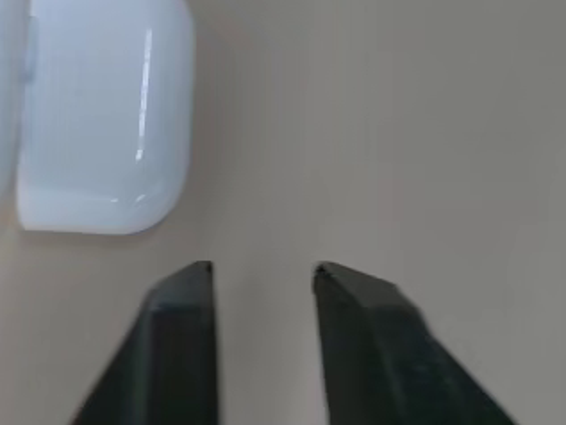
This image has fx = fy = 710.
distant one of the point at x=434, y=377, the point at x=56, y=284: point at x=56, y=284
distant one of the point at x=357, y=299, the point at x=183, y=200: point at x=183, y=200
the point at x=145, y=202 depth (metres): 0.124
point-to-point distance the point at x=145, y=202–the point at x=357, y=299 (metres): 0.052
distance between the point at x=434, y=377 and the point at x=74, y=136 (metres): 0.077
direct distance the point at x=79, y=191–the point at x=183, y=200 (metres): 0.024
